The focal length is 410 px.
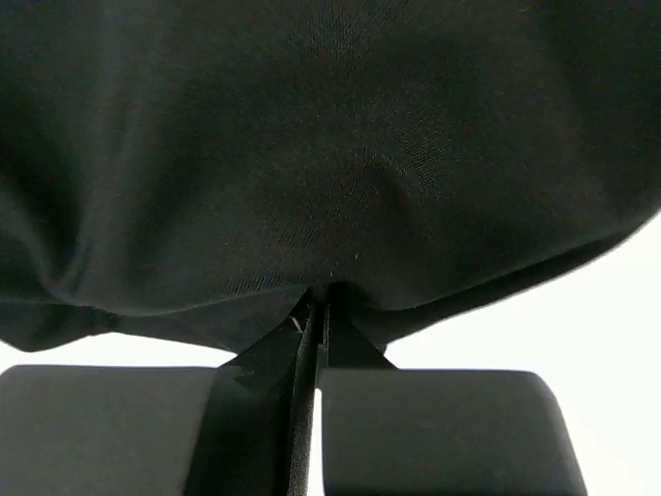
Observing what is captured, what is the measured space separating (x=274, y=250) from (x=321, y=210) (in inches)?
0.73

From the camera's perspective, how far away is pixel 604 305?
6.08 inches

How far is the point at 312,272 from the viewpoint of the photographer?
12.1 centimetres

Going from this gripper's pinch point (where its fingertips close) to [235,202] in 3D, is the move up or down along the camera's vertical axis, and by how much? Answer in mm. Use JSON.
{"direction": "up", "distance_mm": 32}

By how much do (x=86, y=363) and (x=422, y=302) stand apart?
217mm

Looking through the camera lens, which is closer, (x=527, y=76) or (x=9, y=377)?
(x=9, y=377)

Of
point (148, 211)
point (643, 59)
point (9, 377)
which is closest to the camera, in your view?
point (9, 377)

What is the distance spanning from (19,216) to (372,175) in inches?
4.80

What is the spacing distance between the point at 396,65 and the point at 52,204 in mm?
125

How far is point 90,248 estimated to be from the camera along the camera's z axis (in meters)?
0.140

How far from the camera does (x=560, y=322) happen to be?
16.1 cm

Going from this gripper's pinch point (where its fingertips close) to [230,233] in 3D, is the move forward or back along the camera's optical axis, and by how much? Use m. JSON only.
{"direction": "back", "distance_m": 0.026}

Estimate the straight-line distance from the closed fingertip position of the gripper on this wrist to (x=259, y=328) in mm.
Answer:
35

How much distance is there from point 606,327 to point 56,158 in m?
0.210

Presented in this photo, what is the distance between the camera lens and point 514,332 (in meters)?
0.168

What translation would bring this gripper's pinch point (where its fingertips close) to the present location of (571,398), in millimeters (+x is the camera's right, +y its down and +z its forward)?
(105, 47, 23)

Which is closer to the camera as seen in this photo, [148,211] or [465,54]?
[465,54]

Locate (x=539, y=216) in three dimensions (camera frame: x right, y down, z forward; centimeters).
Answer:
(5.8, -0.8, 11.7)

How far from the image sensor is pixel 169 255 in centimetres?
13.2

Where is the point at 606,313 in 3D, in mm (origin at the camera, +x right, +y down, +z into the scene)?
(103, 27, 155)

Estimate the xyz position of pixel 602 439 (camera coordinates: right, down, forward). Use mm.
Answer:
(115, 85, 176)

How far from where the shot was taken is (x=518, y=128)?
0.110 meters

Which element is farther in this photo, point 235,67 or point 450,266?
point 450,266

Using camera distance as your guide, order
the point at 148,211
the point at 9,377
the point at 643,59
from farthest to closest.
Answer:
1. the point at 148,211
2. the point at 643,59
3. the point at 9,377

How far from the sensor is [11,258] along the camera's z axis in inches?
5.80

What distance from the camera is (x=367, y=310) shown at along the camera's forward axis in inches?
5.59

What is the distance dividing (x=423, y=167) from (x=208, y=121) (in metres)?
0.062
